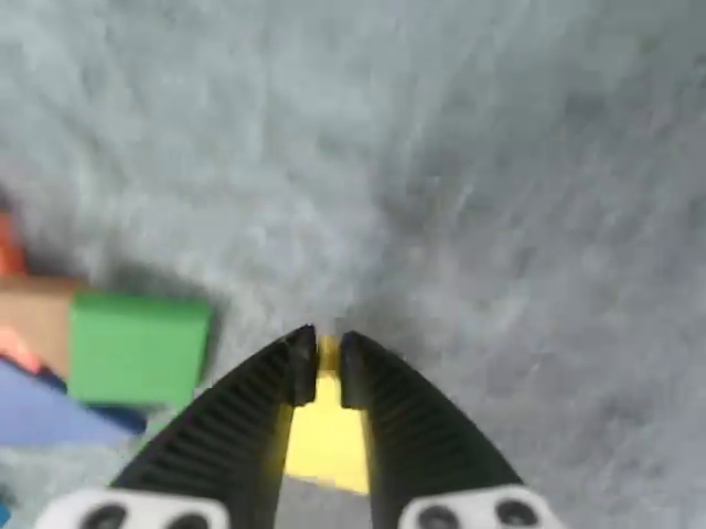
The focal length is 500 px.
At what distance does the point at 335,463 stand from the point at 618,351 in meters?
0.096

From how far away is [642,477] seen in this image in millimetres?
172

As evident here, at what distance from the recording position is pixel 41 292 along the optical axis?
5.43 inches

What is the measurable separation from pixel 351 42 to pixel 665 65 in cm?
7.2

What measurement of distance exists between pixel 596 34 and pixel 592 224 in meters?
0.046

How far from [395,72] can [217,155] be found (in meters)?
0.049

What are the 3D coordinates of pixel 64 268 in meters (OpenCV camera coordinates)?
(-0.082, 0.003, 0.146)

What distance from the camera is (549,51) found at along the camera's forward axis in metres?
0.114

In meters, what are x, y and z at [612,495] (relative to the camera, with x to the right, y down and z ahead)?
(0.093, 0.084, 0.177)

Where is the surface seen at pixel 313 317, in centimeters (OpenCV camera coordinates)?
(-1.0, 1.8, 15.0)

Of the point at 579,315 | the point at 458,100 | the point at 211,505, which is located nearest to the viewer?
the point at 211,505

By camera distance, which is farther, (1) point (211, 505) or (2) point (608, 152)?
(2) point (608, 152)

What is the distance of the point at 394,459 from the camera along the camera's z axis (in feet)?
0.288

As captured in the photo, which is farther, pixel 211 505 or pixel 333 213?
pixel 333 213

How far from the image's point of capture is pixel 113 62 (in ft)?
0.392

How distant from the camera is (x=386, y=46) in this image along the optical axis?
0.115 meters

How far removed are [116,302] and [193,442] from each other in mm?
67

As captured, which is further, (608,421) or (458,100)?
(608,421)

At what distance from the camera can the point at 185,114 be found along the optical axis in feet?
0.408

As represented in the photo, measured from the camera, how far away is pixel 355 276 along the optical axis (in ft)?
0.469

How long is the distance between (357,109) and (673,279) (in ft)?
0.319

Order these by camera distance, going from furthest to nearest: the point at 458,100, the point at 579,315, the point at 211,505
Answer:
1. the point at 579,315
2. the point at 458,100
3. the point at 211,505

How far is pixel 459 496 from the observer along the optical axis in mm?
76
